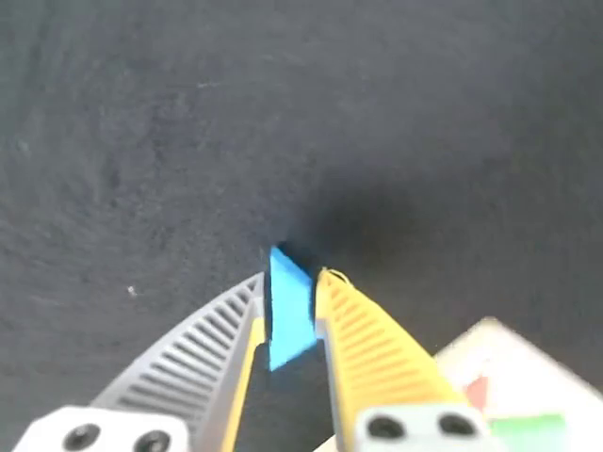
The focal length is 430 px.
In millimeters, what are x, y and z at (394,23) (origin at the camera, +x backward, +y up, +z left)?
(-96, 44, -23)

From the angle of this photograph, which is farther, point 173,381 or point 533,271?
point 533,271

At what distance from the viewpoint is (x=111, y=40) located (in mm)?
99

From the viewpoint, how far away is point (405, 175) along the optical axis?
0.115 m

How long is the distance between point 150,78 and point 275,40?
0.031 metres

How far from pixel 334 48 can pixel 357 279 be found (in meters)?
0.067

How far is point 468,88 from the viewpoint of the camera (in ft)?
0.338

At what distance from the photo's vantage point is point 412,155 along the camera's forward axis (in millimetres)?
112

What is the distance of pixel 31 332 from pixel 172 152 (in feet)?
0.282

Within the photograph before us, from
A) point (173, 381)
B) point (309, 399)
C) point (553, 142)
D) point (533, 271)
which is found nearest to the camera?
point (173, 381)

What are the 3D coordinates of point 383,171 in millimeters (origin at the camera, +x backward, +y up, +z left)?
(-114, 13, -25)

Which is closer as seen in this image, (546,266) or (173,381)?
(173,381)

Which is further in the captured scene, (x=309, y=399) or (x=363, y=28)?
(x=309, y=399)

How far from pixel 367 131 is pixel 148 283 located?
0.266 feet

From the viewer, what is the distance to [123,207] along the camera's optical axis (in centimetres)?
12.1

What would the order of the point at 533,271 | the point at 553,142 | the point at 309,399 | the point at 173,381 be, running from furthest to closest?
the point at 309,399 > the point at 533,271 > the point at 553,142 > the point at 173,381

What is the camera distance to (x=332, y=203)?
0.120 metres

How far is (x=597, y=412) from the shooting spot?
0.155 metres

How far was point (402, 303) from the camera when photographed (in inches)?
5.39

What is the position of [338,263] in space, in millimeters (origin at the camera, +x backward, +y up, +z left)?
(-130, -13, -14)

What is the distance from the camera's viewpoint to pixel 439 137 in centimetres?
10.9

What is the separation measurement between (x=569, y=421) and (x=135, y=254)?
0.164 m
